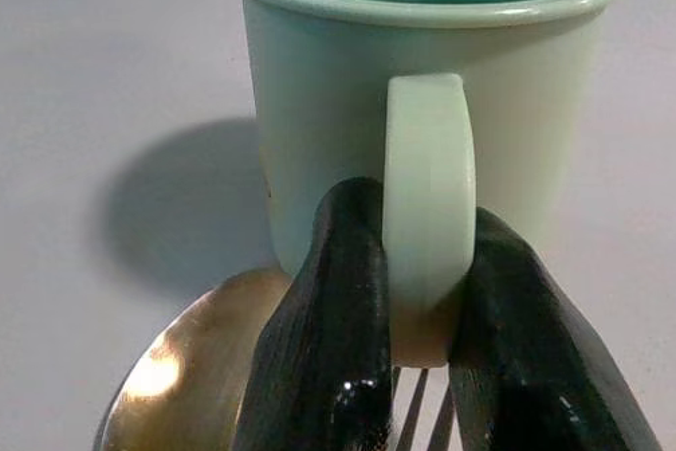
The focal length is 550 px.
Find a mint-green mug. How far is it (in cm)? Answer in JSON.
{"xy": [421, 53], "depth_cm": 9.7}
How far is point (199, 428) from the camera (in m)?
0.118
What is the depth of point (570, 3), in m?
0.103
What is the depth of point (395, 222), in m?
0.071
